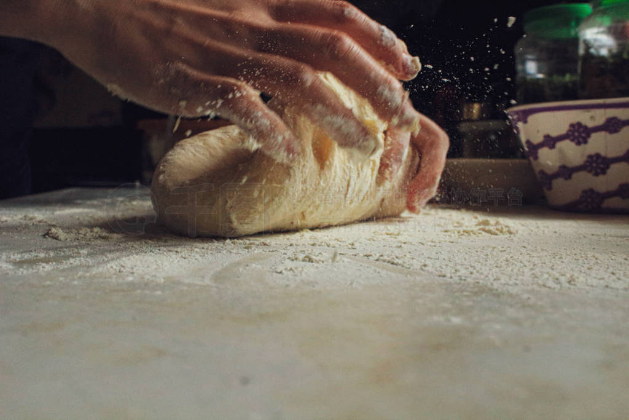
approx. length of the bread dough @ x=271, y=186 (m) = 0.155
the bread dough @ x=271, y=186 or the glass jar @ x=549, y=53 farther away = glass jar
